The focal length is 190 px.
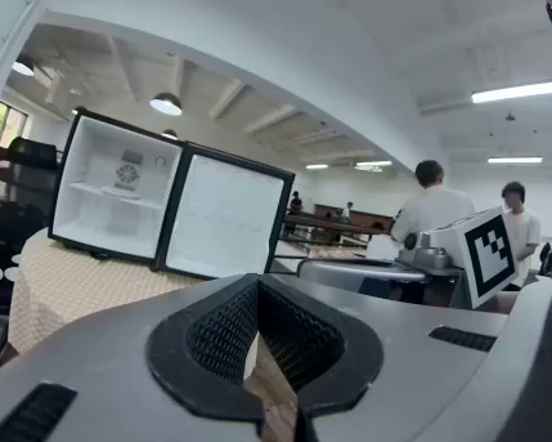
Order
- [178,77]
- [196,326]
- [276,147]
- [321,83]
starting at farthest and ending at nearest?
[276,147] > [178,77] > [321,83] > [196,326]

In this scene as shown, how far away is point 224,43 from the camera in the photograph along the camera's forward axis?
3.788 ft

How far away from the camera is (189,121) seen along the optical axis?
4.151 meters

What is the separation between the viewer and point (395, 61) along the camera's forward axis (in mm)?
2142

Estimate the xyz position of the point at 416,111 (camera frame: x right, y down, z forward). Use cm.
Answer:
(277.4, -193.7, 297.0)

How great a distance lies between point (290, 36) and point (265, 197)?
1.904 metres

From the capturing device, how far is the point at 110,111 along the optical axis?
3090 mm

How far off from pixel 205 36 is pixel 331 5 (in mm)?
1849

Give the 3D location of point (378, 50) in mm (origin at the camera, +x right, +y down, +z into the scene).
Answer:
(1622, -2378, 2033)

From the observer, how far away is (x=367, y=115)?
2200mm

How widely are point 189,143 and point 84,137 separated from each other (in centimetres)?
40.0

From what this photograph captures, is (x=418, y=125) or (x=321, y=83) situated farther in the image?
(x=418, y=125)

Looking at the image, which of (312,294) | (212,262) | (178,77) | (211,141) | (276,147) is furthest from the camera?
(276,147)

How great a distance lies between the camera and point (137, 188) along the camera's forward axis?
704mm

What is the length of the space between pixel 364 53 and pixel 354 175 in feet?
12.811

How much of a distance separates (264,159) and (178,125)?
8.218 feet

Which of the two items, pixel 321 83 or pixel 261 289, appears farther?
pixel 321 83

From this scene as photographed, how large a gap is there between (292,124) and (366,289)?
4815mm

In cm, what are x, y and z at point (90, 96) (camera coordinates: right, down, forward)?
(-435.3, -274.2, 271.6)

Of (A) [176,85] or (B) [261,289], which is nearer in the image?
(B) [261,289]

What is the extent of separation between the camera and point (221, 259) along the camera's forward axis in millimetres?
672

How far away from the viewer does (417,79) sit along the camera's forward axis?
2.381 m

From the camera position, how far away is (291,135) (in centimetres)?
491.0
